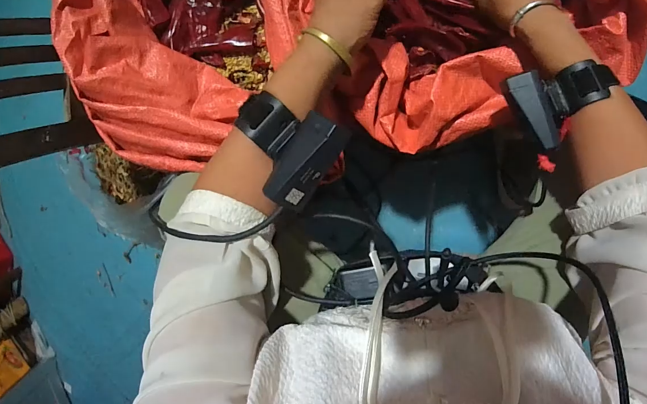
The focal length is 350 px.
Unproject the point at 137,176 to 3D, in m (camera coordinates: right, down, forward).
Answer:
(-0.394, -0.054, 0.665)

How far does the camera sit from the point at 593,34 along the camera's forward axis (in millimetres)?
224

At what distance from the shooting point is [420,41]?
0.36 metres

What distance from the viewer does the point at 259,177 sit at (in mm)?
263

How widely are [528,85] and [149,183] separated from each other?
0.68 metres

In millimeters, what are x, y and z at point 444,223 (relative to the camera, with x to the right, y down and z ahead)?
(257, 46, 714)

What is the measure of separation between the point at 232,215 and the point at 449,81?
229 millimetres

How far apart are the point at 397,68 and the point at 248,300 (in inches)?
9.83

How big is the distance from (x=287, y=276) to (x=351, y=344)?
0.12 metres

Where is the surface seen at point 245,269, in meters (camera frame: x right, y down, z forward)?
(-0.063, 0.053, 0.272)

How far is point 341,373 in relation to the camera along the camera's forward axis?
0.20m

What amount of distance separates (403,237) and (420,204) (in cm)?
7.9

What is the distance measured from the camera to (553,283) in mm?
293

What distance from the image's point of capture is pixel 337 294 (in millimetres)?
334

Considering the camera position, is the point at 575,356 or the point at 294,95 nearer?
the point at 575,356

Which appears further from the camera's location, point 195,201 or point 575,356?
point 195,201

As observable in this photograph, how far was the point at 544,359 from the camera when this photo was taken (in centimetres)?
18.3

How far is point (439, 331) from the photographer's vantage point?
22.6 cm

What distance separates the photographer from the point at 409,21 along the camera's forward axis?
1.153 ft

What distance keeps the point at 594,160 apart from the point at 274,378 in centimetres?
28.4
